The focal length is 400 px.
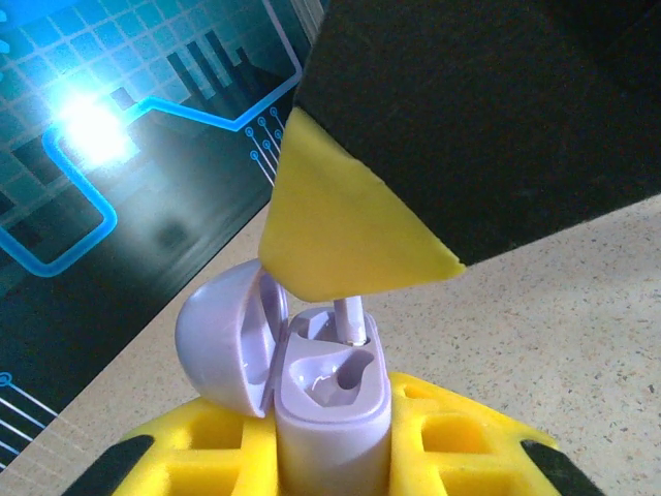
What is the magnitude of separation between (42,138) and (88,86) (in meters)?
0.097

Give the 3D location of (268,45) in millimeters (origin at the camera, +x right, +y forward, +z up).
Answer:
(-119, 761, 383)

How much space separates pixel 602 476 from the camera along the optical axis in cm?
23.1

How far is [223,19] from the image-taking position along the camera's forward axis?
692 millimetres

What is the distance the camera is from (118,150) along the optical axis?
0.584 m

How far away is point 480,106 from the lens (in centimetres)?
5.2

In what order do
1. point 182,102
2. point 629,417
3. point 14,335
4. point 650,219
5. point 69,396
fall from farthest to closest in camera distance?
point 182,102
point 69,396
point 14,335
point 650,219
point 629,417

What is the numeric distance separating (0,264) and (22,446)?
0.787ft

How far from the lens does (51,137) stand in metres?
0.525

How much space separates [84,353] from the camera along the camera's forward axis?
0.565m

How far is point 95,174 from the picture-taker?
0.565 metres

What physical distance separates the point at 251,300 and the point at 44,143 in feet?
1.931

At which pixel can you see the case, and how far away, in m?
(333, 398), 0.073 m

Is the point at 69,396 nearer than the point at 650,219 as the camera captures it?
No

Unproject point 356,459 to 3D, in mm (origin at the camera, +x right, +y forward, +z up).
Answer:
(4, 64, -34)

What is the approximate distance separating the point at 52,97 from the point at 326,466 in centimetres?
63.0

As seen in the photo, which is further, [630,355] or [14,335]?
[14,335]

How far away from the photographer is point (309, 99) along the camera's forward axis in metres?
0.056
